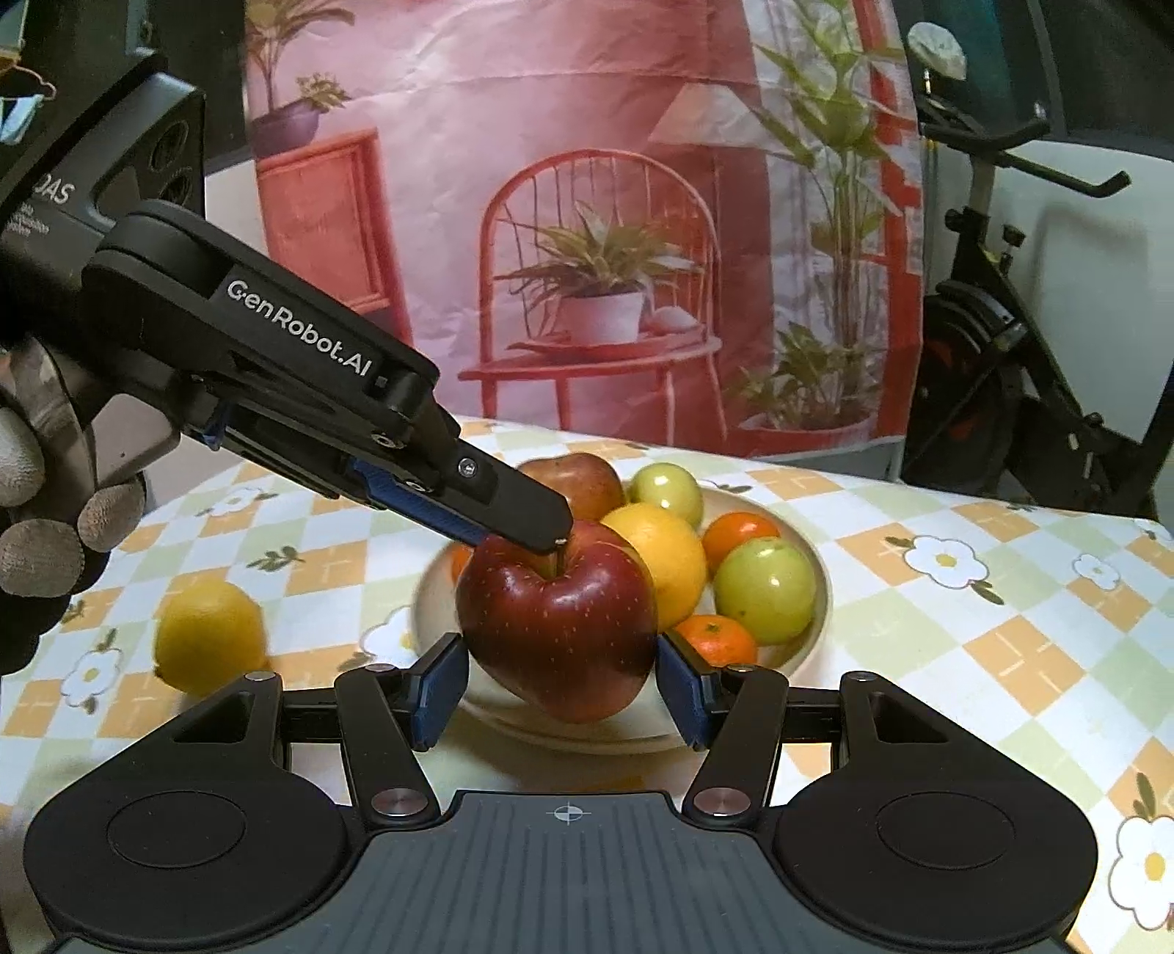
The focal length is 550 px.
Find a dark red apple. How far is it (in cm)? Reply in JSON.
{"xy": [569, 637], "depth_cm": 12.4}
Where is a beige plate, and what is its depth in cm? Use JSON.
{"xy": [519, 723], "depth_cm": 19.0}
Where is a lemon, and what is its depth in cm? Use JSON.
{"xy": [210, 634], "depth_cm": 21.3}
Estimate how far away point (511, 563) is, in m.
0.138
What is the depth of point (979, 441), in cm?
94.1
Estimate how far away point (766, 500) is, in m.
0.356
